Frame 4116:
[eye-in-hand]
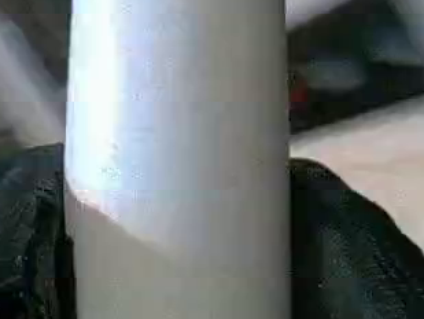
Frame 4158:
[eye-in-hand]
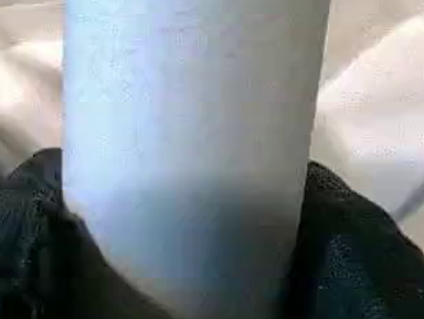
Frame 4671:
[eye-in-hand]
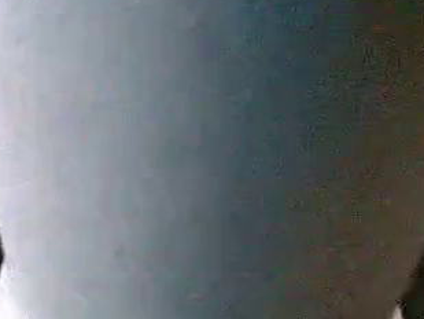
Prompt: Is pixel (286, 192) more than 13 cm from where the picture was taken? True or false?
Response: false

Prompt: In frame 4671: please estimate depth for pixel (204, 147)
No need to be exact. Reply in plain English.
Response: Pixel (204, 147) sits 5 cm from the camera.

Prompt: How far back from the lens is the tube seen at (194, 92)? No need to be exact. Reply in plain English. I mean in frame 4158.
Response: The image puts the tube seen at (194, 92) at a depth of 7 cm.

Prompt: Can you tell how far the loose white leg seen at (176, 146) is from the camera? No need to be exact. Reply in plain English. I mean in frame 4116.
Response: The loose white leg seen at (176, 146) appears at a camera distance of 8 cm.

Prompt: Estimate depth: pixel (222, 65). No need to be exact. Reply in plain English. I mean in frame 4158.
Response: Pixel (222, 65) is at a depth of 7 cm.

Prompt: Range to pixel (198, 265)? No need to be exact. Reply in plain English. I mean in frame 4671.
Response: Relative to the camera, pixel (198, 265) sits at a depth of 5 cm.

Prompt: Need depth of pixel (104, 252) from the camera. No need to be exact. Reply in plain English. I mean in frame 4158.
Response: Relative to the camera, pixel (104, 252) sits at a depth of 8 cm.

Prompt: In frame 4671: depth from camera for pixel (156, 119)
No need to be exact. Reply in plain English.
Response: Along the camera's viewing axis, pixel (156, 119) is 5 cm out.

